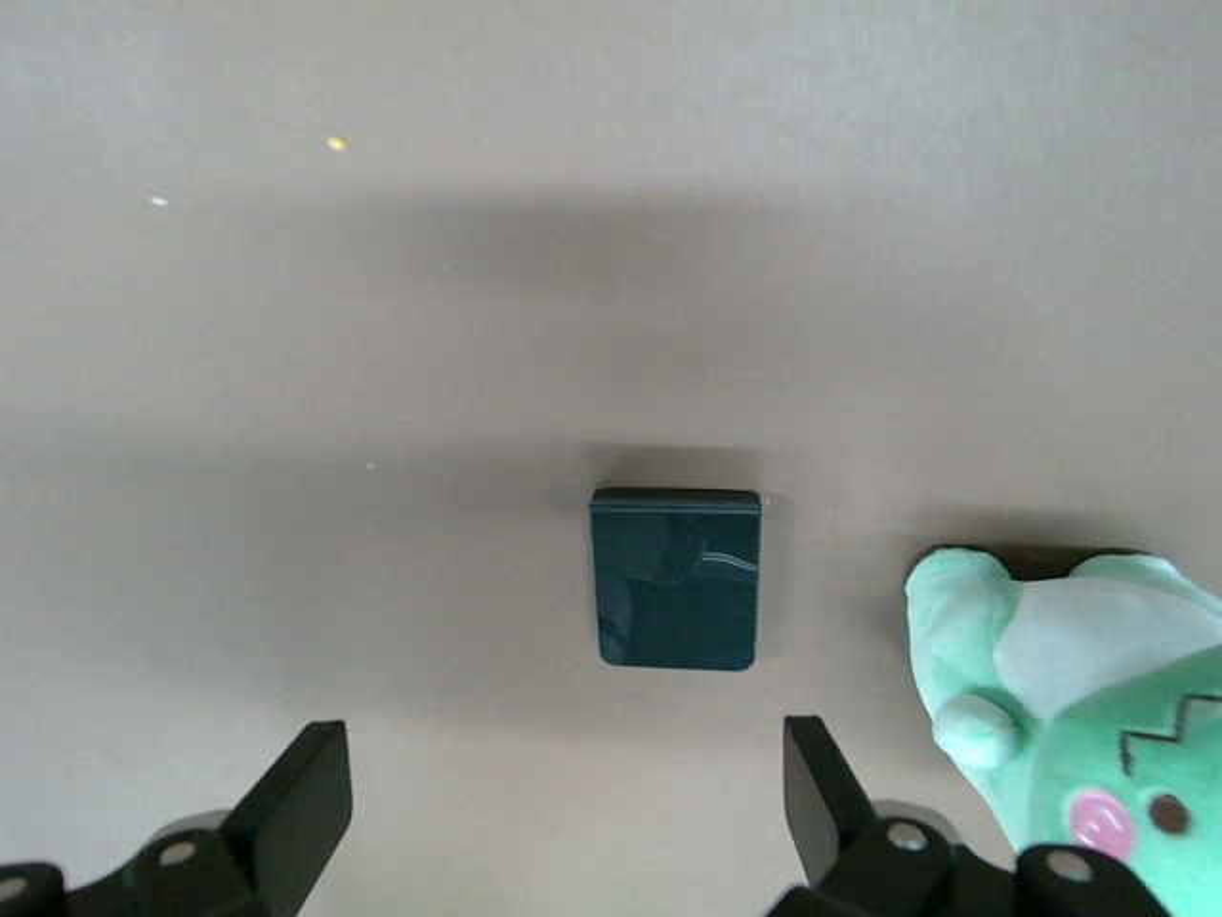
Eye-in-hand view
> I'm wondering whether the black phone is less wide than 3.8 cm.
(a) No (b) Yes
a
> The black phone — depth?
(a) 8 cm (b) 13 cm (c) 32 cm (d) 20 cm
c
> Compute the norm of the vector from the green plush toy at (1068, 707) to the black phone at (678, 604).
(a) 15 cm (b) 10 cm
a
